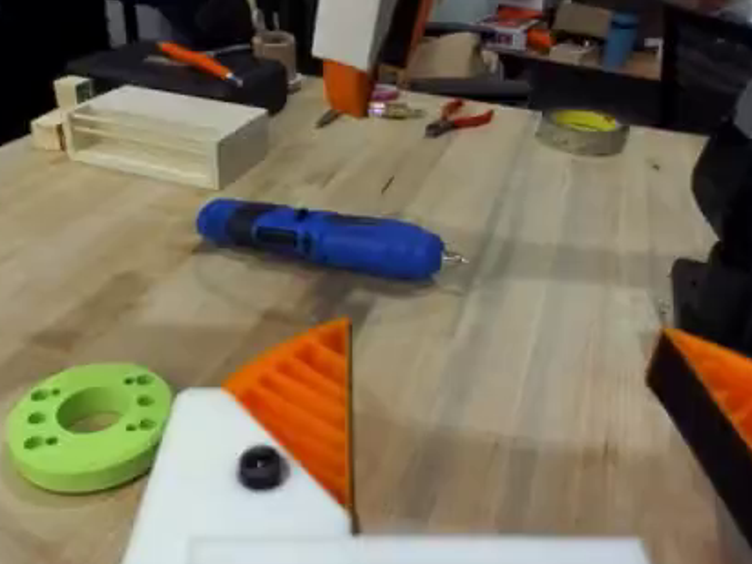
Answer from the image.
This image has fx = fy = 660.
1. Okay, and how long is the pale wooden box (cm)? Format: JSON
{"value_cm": 21.4}
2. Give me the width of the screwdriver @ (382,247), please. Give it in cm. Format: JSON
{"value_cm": 4.2}
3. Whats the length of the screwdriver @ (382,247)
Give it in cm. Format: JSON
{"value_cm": 22.7}
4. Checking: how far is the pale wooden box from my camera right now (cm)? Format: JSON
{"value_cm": 66.7}
